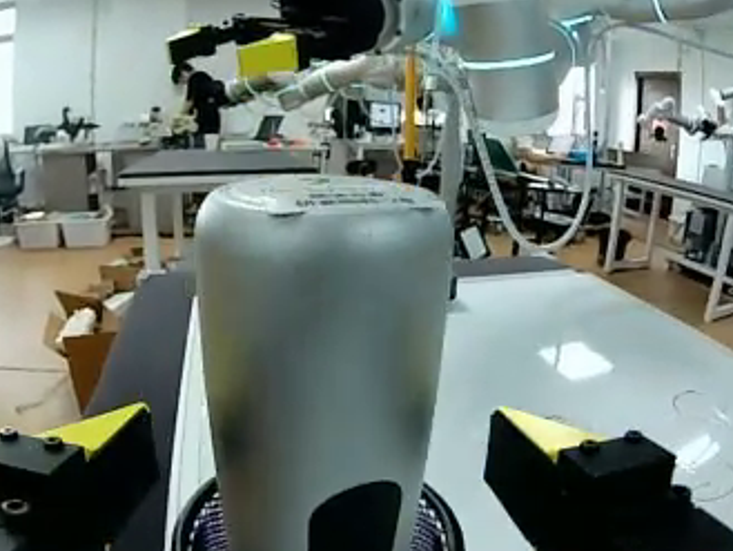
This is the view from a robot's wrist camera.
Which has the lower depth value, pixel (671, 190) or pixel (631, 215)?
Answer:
Pixel (671, 190)
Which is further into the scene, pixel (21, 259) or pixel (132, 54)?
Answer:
Pixel (132, 54)
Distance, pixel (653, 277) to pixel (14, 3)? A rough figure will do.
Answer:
About 23ft
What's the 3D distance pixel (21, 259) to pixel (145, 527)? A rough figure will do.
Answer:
About 12ft
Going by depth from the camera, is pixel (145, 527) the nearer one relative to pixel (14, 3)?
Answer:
Yes
